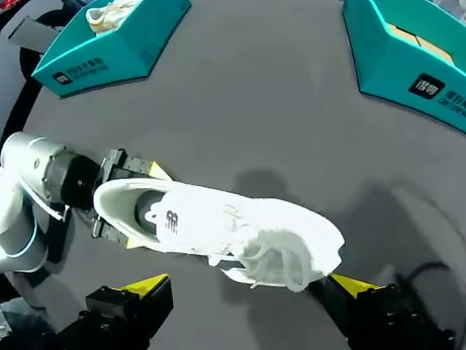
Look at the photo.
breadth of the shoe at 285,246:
7.7 centimeters
